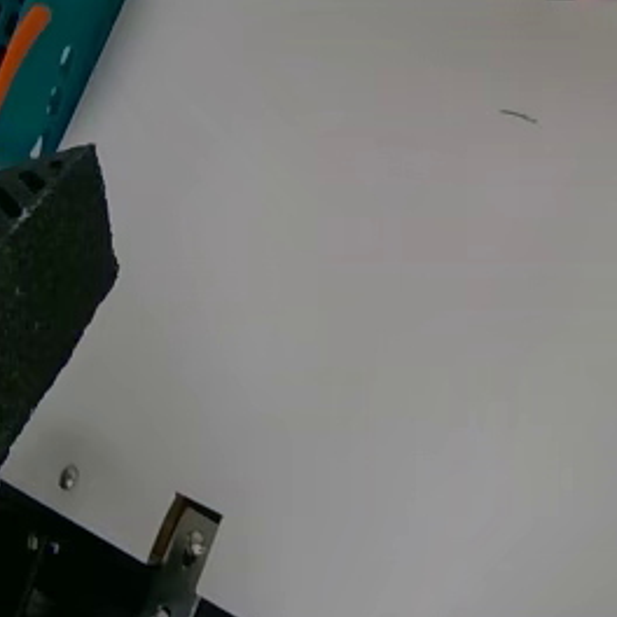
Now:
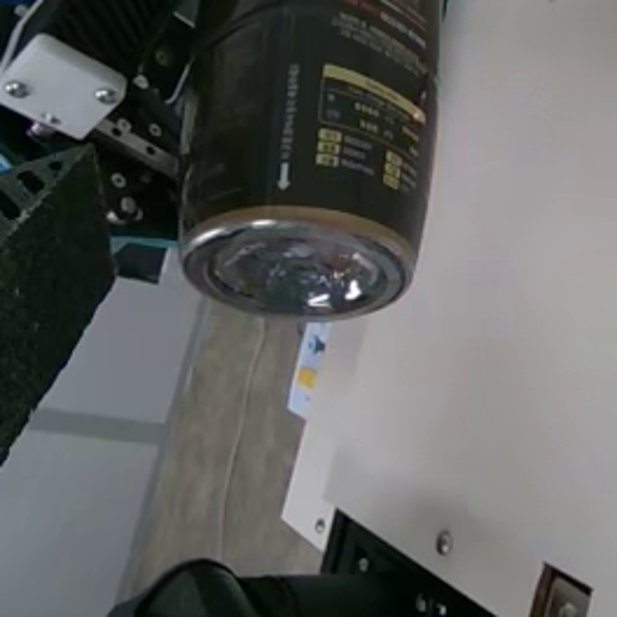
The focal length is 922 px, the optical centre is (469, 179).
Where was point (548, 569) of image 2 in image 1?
[179, 499]
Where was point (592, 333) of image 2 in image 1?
[255, 276]
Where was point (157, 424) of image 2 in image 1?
out of view
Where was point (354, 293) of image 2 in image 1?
moved
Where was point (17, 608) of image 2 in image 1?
out of view
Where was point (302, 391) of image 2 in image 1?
out of view
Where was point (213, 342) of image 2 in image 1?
out of view
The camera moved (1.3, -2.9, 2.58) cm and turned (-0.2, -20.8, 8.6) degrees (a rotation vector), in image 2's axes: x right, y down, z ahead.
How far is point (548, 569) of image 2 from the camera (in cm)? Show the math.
Match in image 1: (179, 499)
Lens distortion: small
Without the rotation = (179, 499) rotated by (0.2, 20.8, -8.6) degrees = (570, 498)
Shift in y = 498 − 569 = -71 px
Pixels from centre = 498 − 179 = 319 px
Depth = (focal length × move down − pixels from centre × move ahead) ÷ shift = (922 × (-2.9) − 319 × 2.58) ÷ (-71) = (-2673.8 − 823.02) ÷ (-71) = -3496.82 ÷ (-71) = 49.3 cm
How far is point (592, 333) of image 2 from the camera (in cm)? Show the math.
Match in image 1: (255, 276)
Lens distortion: small
Without the rotation = (255, 276) rotated by (0.2, 20.8, -8.6) degrees = (609, 277)
Shift in y = 277 − 333 = -56 px
Pixels from centre = 277 − 179 = 98 px
Depth = (focal length × move down − pixels from centre × move ahead) ÷ shift = (922 × (-2.9) − 98 × 2.58) ÷ (-56) = (-2673.8 − 252.84) ÷ (-56) = -2926.64 ÷ (-56) = 52.3 cm
